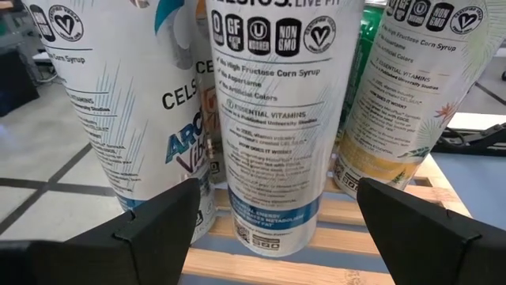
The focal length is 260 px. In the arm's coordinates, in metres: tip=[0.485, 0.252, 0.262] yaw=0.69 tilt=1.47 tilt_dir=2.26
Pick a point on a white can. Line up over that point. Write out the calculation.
White can: at (276, 119)
Where the gripper would land: (278, 189)
Gap right in the image ~ -0.001 m
Gap up in the image ~ 0.003 m
Image right, in the arm's axes = (cos(yaw), sin(yaw)) = (cos(0.69), sin(0.69)) = (0.771, 0.637)
Image up, in the arm's axes = (-sin(yaw), cos(yaw)) = (-0.637, 0.771)
Move = gap right * image right + gap up * image up = -0.001 * (0.771, 0.637) + 0.003 * (-0.637, 0.771) = (-0.003, 0.002) m
Goal = tip + move = (0.485, 0.252) + (-0.003, 0.002) = (0.482, 0.254) m
Length of the move = sqrt((-0.003)**2 + 0.002**2) = 0.004 m
Lined up already (within 0.02 m)? 0.004 < 0.02, so yes
